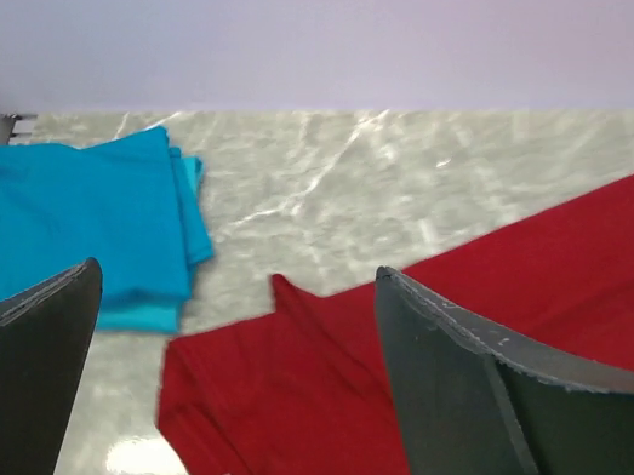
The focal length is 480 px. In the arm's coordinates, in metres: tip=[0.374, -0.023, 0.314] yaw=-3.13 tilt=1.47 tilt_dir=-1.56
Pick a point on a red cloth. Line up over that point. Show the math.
Red cloth: pixel (274, 400)
Going straight down, the gripper lands at: (241, 437)
Gap right in the picture ≈ 0.027 m
Gap up in the picture ≈ 0.031 m
Picture right, in the arm's axes = (cos(yaw), sin(yaw)) = (cos(-3.13), sin(-3.13)) = (-1.000, -0.012)
Picture up, in the arm's axes = (-sin(yaw), cos(yaw)) = (0.012, -1.000)
Move = gap right × picture right + gap up × picture up = 0.027 × (-1.000, -0.012) + 0.031 × (0.012, -1.000) = (-0.027, -0.031) m
New position = tip + move = (0.374, -0.023) + (-0.027, -0.031) = (0.347, -0.054) m
Distance to move = √((-0.027)² + (-0.031)²) = 0.041 m
Already lined up (within 0.02 m)? 0.041 ≥ 0.02, so no
